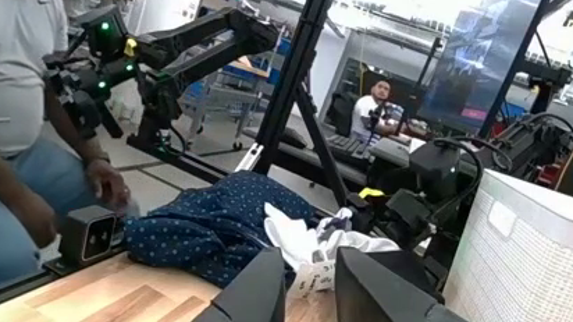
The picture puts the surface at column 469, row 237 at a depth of 607 mm.
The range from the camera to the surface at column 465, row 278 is 570 mm.
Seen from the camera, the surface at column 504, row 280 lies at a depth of 463 mm.
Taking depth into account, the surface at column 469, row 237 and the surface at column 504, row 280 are 147 mm apart.
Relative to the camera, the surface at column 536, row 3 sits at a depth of 1009 mm.
